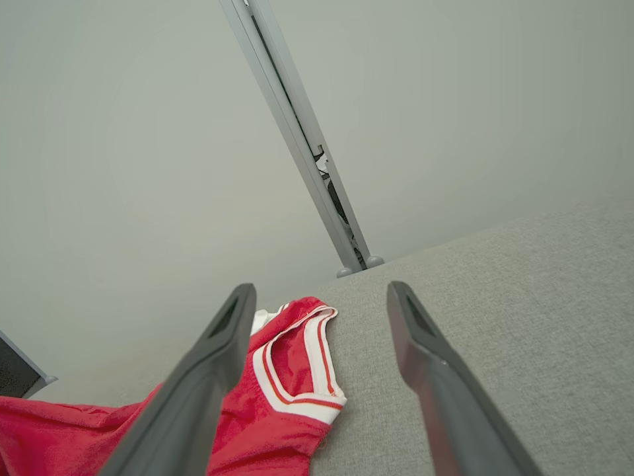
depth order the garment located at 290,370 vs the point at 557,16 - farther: The point at 557,16
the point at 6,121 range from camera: 62.3cm
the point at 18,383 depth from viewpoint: 122.1cm
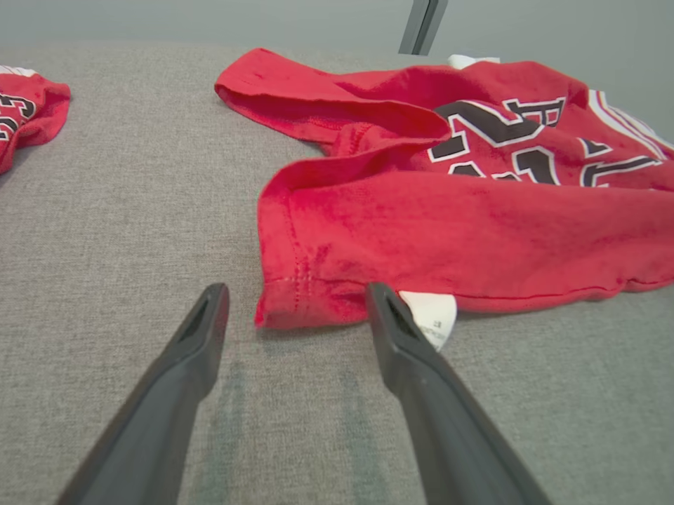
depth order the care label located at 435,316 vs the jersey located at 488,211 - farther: The jersey
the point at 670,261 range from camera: 21.0cm
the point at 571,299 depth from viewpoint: 18.6cm
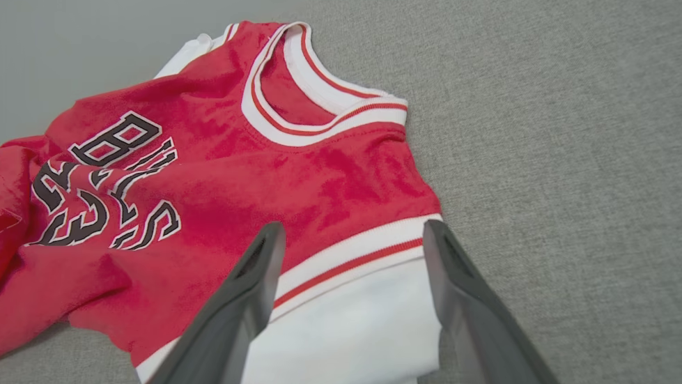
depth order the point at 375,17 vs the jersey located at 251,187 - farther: The point at 375,17
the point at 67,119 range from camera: 25.1cm
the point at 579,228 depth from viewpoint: 12.2cm
